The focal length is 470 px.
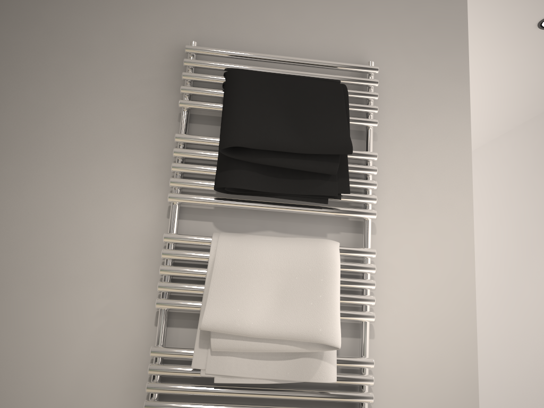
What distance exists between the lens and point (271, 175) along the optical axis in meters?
1.03

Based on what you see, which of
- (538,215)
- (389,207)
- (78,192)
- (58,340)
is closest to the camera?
(58,340)

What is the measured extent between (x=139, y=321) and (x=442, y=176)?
31.0 inches

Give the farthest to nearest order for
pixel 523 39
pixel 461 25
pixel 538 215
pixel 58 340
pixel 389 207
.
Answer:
pixel 538 215, pixel 523 39, pixel 461 25, pixel 389 207, pixel 58 340

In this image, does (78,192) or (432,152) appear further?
(432,152)

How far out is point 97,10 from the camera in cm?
115

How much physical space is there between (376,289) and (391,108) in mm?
451

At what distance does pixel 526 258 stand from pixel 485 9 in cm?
171

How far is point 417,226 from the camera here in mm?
1126

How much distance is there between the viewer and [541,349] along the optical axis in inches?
109

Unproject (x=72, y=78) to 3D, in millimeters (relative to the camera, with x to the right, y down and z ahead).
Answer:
(-471, -259, 1111)

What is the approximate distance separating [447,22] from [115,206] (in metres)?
0.97

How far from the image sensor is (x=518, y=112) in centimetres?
296

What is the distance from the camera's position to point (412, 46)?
4.03 feet

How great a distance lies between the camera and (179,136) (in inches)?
41.8

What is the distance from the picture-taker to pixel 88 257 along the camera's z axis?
1030mm

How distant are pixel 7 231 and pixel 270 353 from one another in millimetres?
624

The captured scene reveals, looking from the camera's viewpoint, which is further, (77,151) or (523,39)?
(523,39)

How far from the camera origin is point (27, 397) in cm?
96

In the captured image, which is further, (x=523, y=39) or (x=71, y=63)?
(x=523, y=39)

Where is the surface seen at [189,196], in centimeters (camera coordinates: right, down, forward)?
(-18, 2, 104)

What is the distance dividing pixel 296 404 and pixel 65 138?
0.79 meters

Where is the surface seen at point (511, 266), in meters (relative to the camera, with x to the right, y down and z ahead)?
(1.58, 0.52, 3.11)
